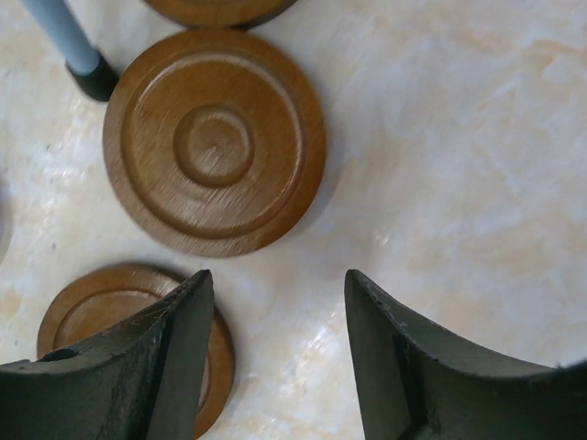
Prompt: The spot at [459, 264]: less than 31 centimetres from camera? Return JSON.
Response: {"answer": true}

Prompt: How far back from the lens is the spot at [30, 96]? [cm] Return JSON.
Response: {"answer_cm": 20.5}

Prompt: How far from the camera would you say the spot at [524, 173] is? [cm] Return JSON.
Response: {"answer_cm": 19.2}

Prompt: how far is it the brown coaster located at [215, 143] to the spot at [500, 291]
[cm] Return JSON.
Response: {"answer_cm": 16.2}

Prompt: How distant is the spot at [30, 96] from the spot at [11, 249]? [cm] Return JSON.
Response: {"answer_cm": 8.5}

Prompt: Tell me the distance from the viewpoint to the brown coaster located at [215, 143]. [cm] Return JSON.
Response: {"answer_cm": 19.4}

